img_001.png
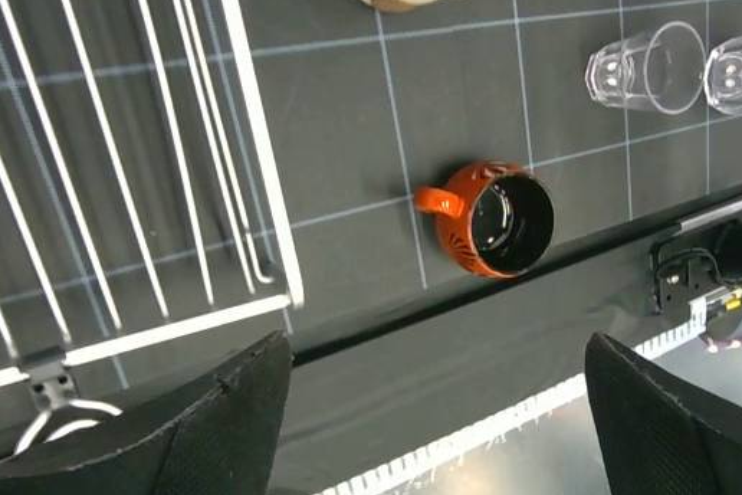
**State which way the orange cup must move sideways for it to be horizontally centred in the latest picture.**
left

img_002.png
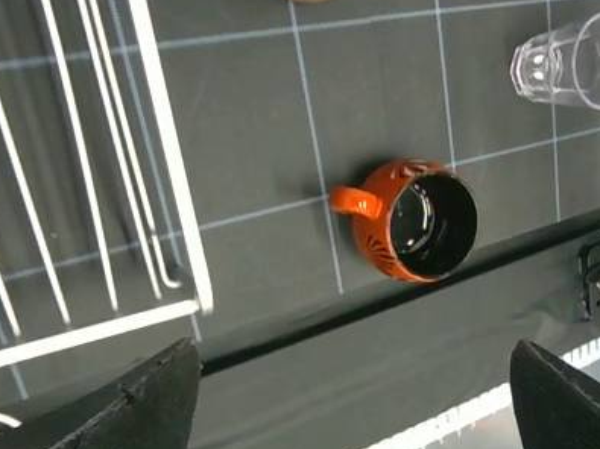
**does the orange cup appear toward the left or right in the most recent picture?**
right

